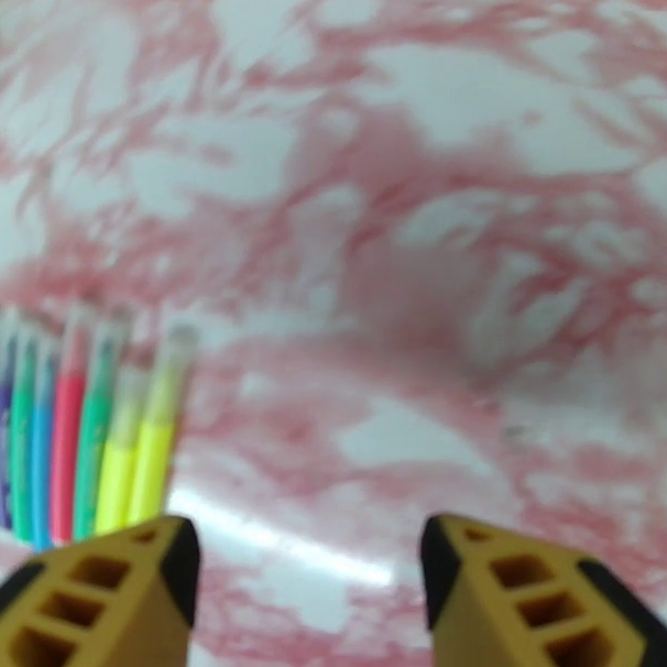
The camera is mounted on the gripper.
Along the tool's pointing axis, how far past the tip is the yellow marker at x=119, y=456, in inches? 3.2 inches
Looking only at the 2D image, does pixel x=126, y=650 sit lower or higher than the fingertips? lower
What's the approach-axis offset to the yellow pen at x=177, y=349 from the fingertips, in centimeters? 11.0 centimeters
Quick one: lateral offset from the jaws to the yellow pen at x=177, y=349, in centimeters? left: 6.1 centimeters
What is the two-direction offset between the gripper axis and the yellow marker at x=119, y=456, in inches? left: 3.5 inches, down: 2.2 inches
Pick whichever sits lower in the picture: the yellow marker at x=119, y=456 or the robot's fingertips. the robot's fingertips
